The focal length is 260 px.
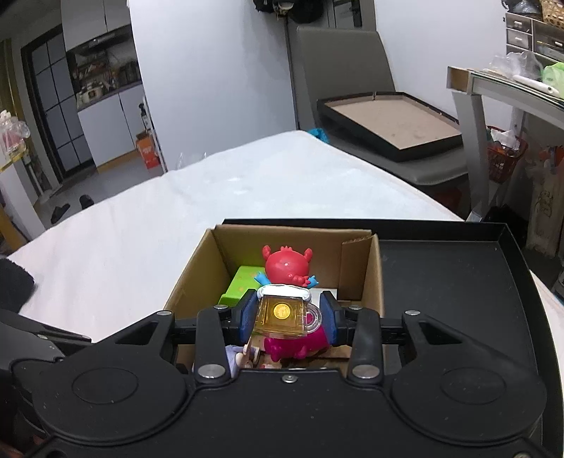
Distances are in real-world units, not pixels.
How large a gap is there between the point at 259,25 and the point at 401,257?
1.577m

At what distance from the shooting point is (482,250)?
0.961 ft

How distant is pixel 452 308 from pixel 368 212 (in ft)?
0.661

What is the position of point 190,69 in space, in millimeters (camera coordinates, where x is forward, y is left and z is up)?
(1204, 557, 912)

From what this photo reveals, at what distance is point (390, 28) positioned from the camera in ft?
2.404

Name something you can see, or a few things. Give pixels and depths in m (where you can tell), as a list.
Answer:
- framed board [391, 120]: 0.707 m
- desk [510, 92]

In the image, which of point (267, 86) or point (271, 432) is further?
point (267, 86)

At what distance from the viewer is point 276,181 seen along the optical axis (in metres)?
0.514

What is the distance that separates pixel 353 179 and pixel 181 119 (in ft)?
4.154

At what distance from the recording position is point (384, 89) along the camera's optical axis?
85.1cm

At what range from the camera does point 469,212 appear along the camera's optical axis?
0.658 metres

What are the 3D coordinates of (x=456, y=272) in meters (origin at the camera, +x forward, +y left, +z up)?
(0.277, -0.208, -0.051)

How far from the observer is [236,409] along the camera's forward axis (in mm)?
44

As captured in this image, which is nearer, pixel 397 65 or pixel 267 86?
pixel 397 65

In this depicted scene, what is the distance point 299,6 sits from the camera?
927 mm

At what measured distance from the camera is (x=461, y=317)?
232 millimetres

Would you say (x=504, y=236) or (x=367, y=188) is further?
(x=367, y=188)

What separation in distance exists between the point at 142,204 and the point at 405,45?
100.6cm
